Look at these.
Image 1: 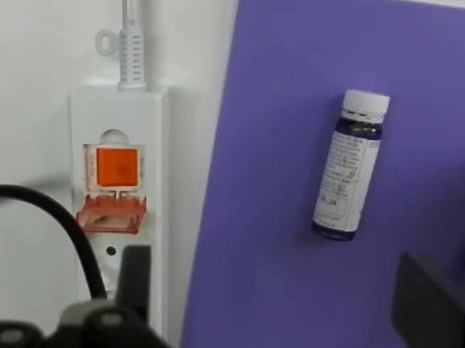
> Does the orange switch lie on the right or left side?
Left
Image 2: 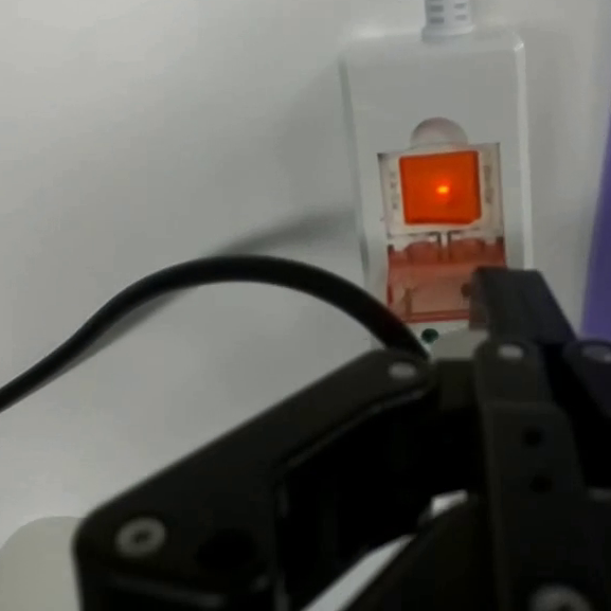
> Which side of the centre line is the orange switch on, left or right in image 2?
Right
